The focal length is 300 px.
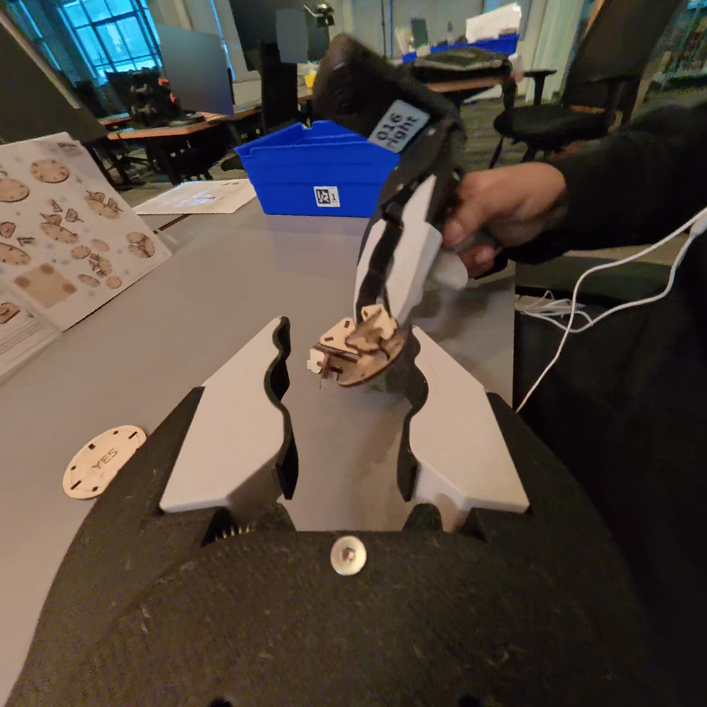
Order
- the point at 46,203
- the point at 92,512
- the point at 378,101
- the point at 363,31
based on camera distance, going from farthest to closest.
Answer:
the point at 363,31 > the point at 46,203 > the point at 378,101 > the point at 92,512

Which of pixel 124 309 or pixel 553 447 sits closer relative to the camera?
pixel 553 447

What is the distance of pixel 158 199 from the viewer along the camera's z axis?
2.255 ft

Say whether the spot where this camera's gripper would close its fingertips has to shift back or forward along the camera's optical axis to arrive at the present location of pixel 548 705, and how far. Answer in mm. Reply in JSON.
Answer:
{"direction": "back", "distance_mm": 116}

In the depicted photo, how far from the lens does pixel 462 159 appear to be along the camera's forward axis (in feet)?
0.600

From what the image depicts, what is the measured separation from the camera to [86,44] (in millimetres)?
4920

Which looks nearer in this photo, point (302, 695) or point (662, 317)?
point (302, 695)

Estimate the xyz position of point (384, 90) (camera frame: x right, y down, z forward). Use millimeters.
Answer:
(20, -173, 195)

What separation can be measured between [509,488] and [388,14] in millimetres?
7021

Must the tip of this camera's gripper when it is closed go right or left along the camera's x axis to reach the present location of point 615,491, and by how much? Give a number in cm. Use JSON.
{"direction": "right", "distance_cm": 13.1}

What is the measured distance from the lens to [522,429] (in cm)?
7.9

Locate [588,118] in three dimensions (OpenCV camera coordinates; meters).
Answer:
(1.198, -1.198, 1.511)

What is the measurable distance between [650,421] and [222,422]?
0.205 m

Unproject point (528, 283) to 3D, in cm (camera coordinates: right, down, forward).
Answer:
(22.1, -8.9, 37.4)

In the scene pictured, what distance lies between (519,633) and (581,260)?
482mm

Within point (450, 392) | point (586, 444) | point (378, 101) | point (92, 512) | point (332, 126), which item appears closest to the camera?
point (92, 512)

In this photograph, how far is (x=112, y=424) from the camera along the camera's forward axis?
0.234m

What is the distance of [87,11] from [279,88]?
6192 millimetres

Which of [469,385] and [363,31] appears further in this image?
[363,31]

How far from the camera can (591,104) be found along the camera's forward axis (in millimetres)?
1592

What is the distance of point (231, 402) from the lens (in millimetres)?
87

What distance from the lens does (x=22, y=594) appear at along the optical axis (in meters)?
0.158

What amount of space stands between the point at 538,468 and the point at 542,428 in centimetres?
14.5

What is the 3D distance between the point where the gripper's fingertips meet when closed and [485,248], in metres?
0.143

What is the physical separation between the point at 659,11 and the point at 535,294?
6.803 ft

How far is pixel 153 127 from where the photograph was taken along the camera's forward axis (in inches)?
77.01

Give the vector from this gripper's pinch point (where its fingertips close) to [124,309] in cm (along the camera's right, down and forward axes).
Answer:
(-27.5, -3.8, 20.3)
